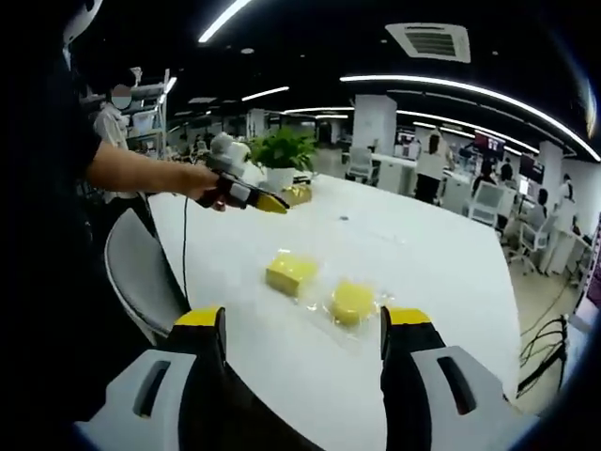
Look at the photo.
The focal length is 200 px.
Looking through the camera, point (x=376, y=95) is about 448 centimetres away.
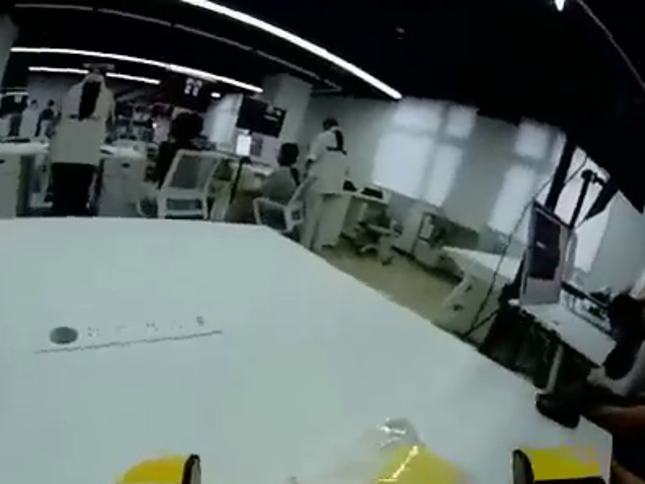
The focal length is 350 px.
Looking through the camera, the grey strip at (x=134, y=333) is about 40 centimetres away.
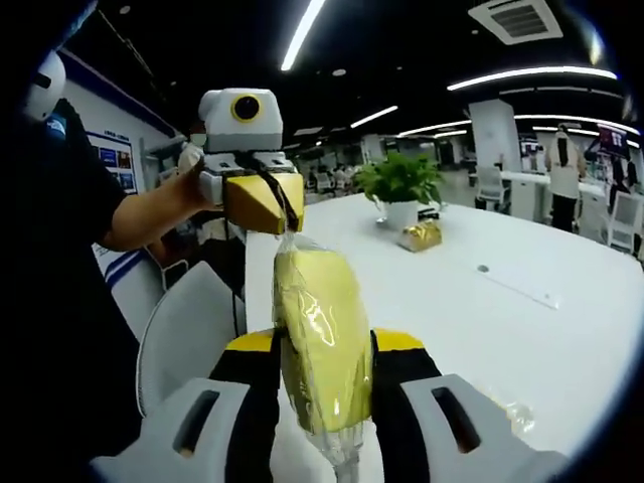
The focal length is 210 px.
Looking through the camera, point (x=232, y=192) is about 11 centimetres away.
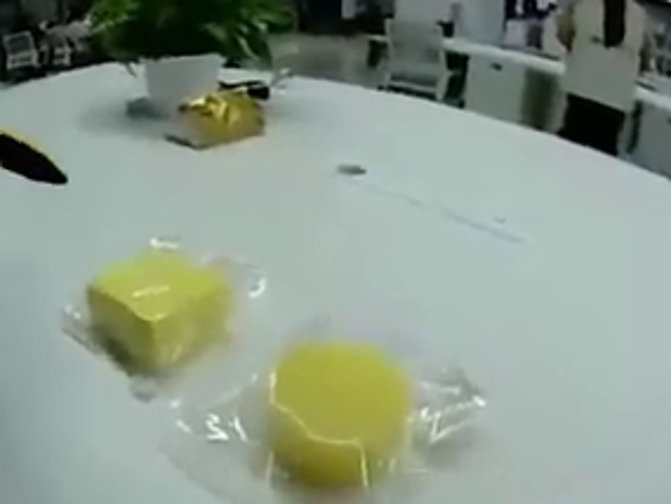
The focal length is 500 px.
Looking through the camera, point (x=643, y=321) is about 40 centimetres away.
